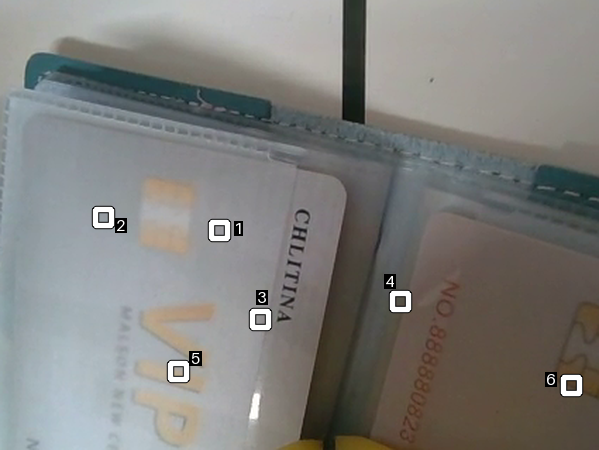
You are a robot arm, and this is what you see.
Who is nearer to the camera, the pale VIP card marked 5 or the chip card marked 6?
The chip card
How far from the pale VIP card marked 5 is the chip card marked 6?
~0.059 meters
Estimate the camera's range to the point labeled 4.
~0.080 meters
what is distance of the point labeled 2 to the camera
~0.090 meters
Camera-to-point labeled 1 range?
~0.086 meters
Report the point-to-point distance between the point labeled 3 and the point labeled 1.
~0.015 meters
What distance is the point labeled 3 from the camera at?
~0.086 meters
